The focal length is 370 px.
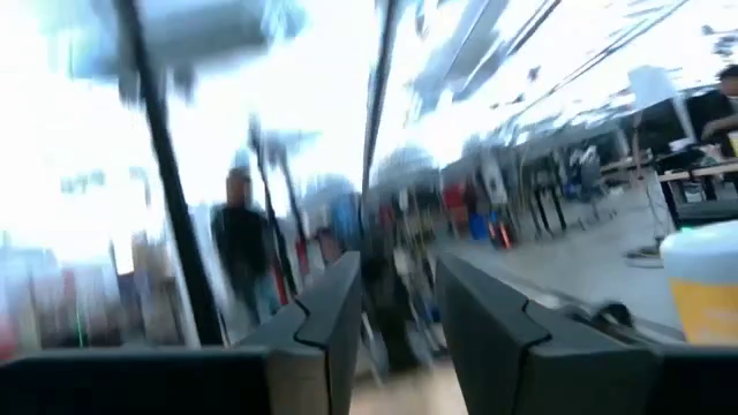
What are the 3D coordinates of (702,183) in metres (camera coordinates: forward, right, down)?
(3.117, 2.822, -0.177)

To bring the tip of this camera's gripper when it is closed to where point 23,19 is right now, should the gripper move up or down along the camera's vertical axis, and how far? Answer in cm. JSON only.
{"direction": "up", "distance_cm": 117.9}

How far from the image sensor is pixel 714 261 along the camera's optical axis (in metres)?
0.285

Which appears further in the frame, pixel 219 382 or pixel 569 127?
pixel 569 127

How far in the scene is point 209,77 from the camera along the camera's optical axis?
9.456ft

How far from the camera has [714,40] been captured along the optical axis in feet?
11.574

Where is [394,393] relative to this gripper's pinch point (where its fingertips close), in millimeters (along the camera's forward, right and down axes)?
(580, 41, 330)

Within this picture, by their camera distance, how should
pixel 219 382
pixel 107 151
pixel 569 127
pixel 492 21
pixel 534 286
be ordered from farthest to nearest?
pixel 569 127
pixel 534 286
pixel 492 21
pixel 107 151
pixel 219 382

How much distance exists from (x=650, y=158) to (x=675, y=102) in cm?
55.9

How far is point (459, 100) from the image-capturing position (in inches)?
165.84

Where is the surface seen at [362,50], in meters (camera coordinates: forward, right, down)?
(3.205, -0.040, -1.329)

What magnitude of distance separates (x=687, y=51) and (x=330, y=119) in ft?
11.693

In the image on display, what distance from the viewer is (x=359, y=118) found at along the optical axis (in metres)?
3.700

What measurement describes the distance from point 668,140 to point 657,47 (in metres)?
0.968

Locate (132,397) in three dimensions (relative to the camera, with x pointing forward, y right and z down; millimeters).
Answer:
(35, -22, 18)

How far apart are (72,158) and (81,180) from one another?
19.2 cm

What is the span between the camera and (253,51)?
286.7cm

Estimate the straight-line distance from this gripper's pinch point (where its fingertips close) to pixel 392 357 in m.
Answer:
0.707

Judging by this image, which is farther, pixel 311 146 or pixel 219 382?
pixel 311 146

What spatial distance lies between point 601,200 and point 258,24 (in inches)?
174.39

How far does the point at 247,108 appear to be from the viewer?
10.358 feet

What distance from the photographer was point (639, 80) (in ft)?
12.772

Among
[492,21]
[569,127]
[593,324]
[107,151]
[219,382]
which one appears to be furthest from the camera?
[569,127]

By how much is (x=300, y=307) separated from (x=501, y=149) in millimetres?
5178

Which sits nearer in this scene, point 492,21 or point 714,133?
point 714,133

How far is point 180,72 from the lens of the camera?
2771 mm

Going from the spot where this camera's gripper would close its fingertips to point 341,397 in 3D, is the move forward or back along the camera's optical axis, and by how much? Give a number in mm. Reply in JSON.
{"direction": "back", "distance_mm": 36}
